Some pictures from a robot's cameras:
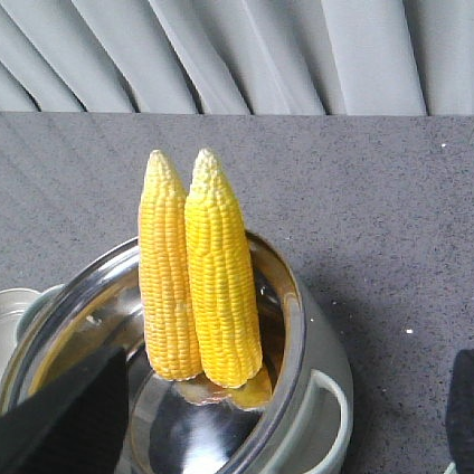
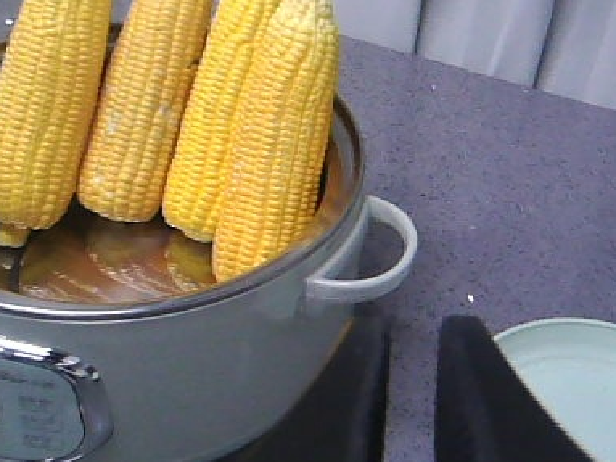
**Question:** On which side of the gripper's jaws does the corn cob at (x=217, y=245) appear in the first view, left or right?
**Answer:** left

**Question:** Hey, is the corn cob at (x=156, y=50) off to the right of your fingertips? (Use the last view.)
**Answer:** no

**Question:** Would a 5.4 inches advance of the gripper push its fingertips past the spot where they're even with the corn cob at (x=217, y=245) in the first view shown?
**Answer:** no

